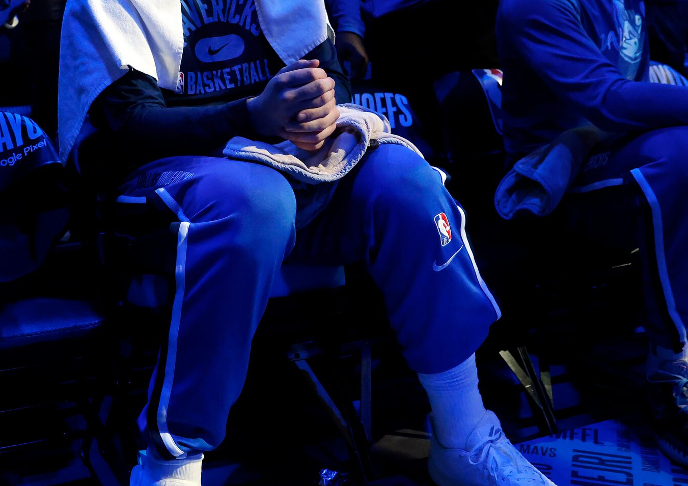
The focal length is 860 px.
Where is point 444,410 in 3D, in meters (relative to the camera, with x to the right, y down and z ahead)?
(0.21, 0.36, 1.95)

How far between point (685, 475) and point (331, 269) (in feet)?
3.22

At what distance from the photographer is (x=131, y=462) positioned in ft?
6.75

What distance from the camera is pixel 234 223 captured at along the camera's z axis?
1632mm

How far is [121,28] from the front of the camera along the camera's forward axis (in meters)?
1.80

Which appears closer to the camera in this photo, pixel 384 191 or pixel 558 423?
pixel 384 191

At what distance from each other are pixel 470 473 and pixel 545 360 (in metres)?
0.71

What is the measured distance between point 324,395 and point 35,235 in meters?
0.83

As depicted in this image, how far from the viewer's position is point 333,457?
7.42 ft

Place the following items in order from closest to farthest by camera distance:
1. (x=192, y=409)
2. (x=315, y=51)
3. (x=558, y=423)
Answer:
1. (x=192, y=409)
2. (x=315, y=51)
3. (x=558, y=423)

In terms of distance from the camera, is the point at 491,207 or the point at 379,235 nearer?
the point at 379,235

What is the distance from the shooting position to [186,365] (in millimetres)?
1640

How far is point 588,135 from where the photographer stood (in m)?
2.44

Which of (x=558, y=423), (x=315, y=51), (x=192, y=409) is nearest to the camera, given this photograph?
(x=192, y=409)

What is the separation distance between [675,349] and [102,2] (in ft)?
5.46

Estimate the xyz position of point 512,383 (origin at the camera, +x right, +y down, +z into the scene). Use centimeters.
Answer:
(50, 42, 274)

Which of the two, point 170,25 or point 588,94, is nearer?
point 170,25

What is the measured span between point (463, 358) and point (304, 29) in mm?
837

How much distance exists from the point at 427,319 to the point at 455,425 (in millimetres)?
259

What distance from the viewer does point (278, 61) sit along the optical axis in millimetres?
2030

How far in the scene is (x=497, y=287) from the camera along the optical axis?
231 cm

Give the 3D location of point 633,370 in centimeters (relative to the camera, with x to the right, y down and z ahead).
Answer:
(86, 37, 276)

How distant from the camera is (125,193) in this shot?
184cm
